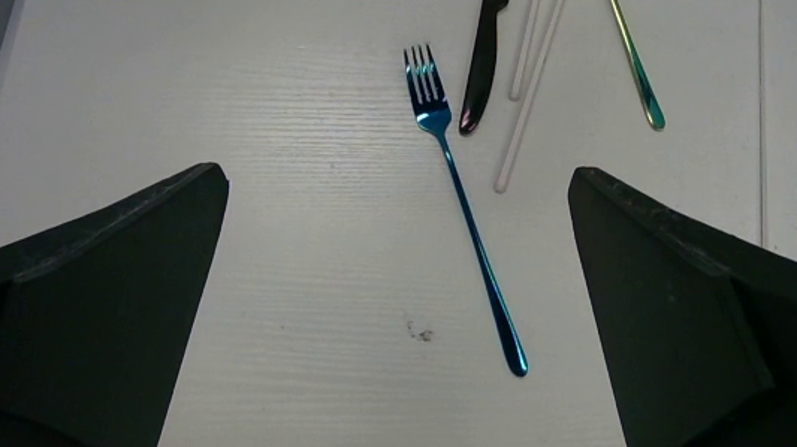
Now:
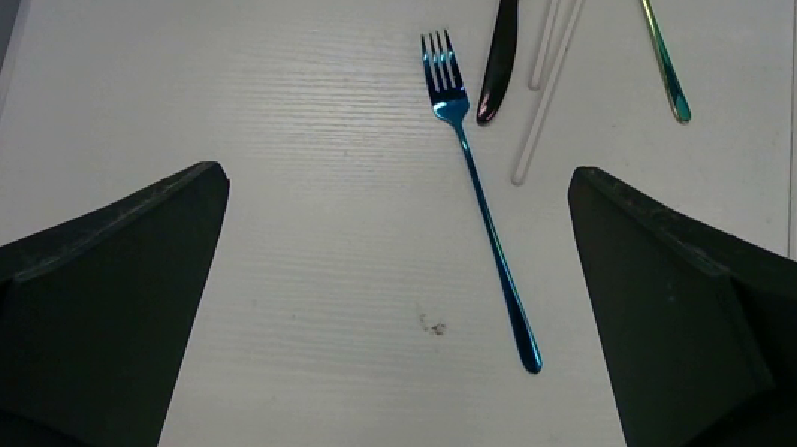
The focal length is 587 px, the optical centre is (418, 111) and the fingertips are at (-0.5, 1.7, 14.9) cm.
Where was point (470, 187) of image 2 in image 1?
[454, 196]
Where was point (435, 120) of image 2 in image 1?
[419, 131]
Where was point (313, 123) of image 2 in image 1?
[299, 136]
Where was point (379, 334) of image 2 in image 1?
[367, 342]
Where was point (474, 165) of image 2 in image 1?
[458, 174]
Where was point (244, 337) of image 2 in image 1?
[234, 348]
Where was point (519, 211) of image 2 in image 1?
[502, 218]
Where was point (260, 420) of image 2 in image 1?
[251, 431]
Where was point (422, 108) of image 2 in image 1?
[406, 120]
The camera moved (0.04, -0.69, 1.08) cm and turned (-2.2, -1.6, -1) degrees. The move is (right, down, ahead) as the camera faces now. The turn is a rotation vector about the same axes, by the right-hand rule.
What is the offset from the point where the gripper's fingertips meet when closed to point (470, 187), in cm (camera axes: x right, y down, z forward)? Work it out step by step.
Same point in image 1: (454, 196)
Lens distortion: small
Without the rotation = (454, 196) rotated by (2.2, 1.6, 1) degrees = (469, 174)
Parallax in y = 174 − 187 = -13 px
Pixels from centre = 174 − 111 = 63 px
Depth = (focal length × move down − pixels from centre × move ahead) ÷ parallax = (587 × (-0.69) − 63 × 1.08) ÷ (-13) = (-405.03 − 68.04) ÷ (-13) = -473.07 ÷ (-13) = 36.4 cm
Right of the camera = (x − centre x) × depth ÷ focal length = (470 − 418) × 36.4 ÷ 587 = 3.2 cm
Down from the camera = (y − centre y) × depth ÷ focal length = (187 − 111) × 36.4 ÷ 587 = 4.7 cm
From the fingertips = (right, down, depth) − fingertips = (3.2, 4.7, 36.4) − (-0.5, 1.7, 14.9) = (3.7, 3.0, 21.5) cm
Is that point where the fingertips would close? no
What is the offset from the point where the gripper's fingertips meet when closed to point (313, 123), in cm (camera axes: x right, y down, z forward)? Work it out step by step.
Same point in image 1: (299, 136)
Lens distortion: small, but the parallax is too slight for a reliable depth
Depth by eye ≈ 37.4 cm
Right of the camera = (x − centre x) × depth ÷ focal length = (313 − 418) × 37.4 ÷ 587 = -6.7 cm
Down from the camera = (y − centre y) × depth ÷ focal length = (123 − 111) × 37.4 ÷ 587 = 0.8 cm
From the fingertips = (right, down, depth) − fingertips = (-6.7, 0.8, 37.4) − (-0.5, 1.7, 14.9) = (-6.2, -0.9, 22.5) cm
Is that point where the fingertips would close? no
